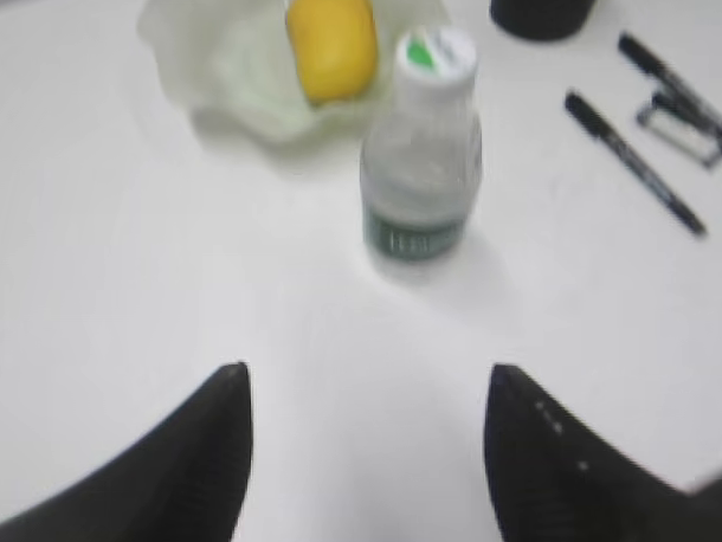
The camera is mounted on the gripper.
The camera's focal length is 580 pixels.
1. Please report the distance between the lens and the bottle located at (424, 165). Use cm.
24.7
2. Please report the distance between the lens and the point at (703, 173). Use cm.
38.6
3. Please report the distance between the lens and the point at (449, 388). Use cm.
32.3
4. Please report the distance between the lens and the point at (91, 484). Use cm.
7.6
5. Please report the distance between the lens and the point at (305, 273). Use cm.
35.3
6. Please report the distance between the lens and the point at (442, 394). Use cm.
32.2
